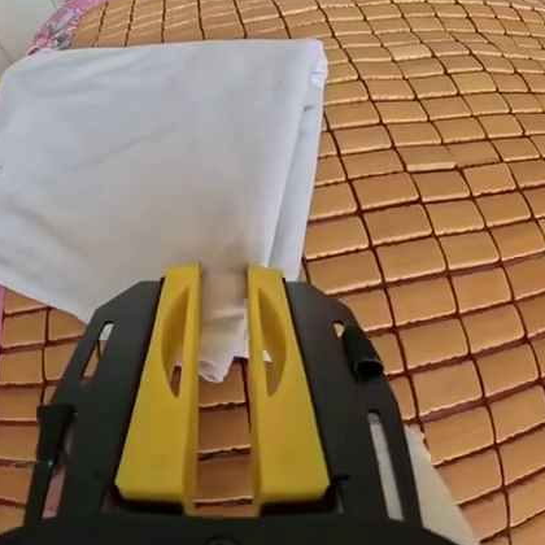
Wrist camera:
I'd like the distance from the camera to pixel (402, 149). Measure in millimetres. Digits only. 225
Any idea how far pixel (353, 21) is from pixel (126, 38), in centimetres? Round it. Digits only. 22
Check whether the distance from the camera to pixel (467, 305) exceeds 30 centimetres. nope
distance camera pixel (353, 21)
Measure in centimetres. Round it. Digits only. 29
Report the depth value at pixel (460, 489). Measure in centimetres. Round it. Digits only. 15
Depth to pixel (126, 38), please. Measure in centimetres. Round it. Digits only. 30
